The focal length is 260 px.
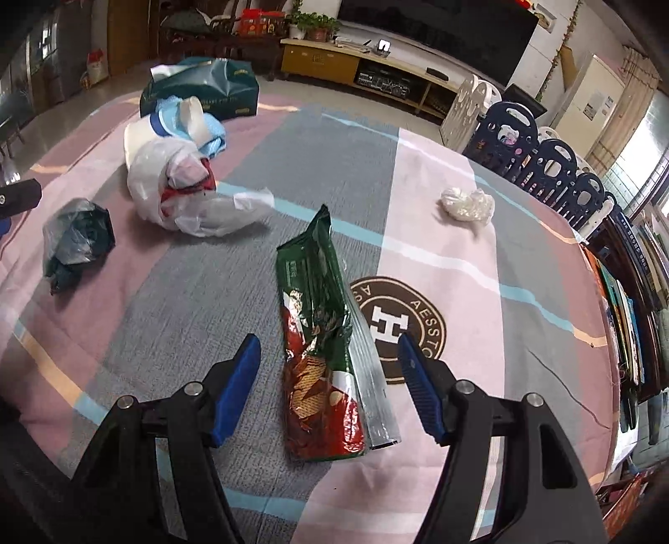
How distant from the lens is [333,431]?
95mm

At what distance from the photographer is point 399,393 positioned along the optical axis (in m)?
0.142

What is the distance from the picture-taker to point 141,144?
0.168 meters

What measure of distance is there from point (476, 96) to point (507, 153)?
1.289 feet

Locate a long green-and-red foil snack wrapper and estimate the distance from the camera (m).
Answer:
(318, 335), 0.132 m

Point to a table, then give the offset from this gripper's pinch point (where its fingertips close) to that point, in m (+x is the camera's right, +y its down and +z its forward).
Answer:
[439, 234], offset (0.103, -0.072, 0.103)

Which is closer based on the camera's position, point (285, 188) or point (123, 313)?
point (123, 313)

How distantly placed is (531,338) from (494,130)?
4.396 ft

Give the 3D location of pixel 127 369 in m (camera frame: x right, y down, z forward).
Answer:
(-0.123, 0.059, 0.111)

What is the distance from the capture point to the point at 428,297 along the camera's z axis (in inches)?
7.37

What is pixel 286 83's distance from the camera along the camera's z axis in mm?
1682

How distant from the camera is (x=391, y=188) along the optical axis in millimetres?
256

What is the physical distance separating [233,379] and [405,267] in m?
0.155

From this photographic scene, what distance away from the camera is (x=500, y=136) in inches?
40.25

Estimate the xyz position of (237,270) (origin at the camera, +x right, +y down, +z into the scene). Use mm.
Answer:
(-63, -1, 166)

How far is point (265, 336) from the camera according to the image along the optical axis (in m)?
0.146

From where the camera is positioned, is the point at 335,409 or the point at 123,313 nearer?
the point at 335,409

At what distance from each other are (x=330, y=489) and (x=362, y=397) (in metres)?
0.062
